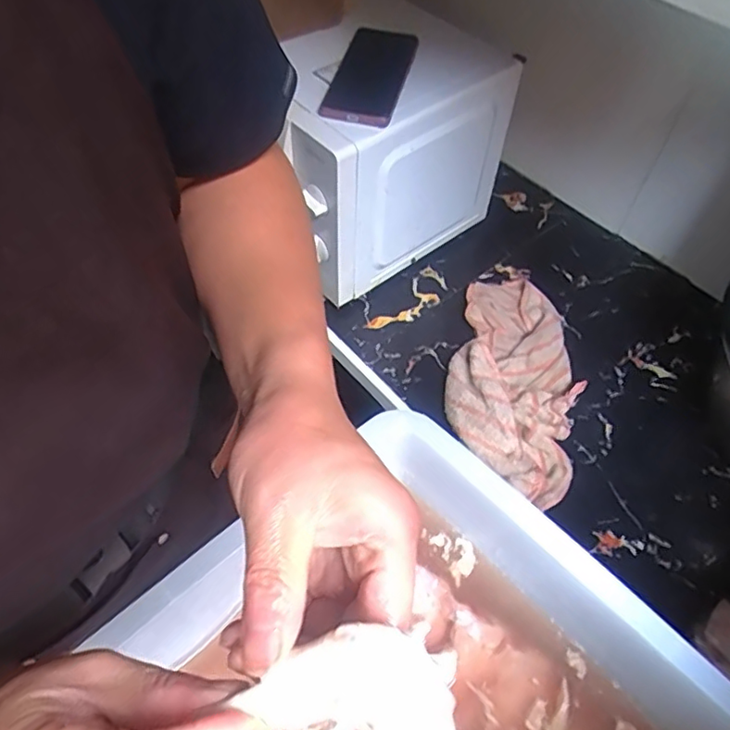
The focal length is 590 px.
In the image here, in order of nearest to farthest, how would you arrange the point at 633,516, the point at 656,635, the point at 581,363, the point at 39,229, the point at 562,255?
the point at 39,229 → the point at 656,635 → the point at 633,516 → the point at 581,363 → the point at 562,255

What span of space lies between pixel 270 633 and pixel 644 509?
20.57 inches

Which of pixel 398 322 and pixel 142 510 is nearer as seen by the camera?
pixel 142 510

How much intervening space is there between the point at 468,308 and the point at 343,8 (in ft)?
1.275

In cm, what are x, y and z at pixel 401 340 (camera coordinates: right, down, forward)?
(4.7, -3.2, 75.7)

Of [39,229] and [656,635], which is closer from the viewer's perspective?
[39,229]

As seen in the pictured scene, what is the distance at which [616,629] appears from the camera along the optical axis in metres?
0.434

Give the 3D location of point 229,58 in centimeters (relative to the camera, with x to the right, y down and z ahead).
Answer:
(-7.2, -16.2, 31.2)

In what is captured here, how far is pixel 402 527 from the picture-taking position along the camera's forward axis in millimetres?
230

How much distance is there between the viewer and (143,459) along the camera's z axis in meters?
0.286

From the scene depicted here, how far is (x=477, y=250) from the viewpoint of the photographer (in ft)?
2.788

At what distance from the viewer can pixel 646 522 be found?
60.5 centimetres

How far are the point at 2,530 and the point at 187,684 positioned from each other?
0.096 m

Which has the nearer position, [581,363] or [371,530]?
[371,530]

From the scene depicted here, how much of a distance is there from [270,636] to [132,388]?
130 mm

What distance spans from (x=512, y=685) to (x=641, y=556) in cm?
21.3

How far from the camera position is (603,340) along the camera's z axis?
0.751m

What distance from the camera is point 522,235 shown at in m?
0.866

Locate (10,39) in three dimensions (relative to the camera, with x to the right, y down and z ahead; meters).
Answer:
(-0.116, -0.107, 0.193)

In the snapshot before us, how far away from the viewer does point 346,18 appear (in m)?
0.694

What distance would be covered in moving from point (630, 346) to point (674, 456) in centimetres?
15.8

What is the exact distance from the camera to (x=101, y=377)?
257mm

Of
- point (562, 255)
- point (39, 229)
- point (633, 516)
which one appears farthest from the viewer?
point (562, 255)
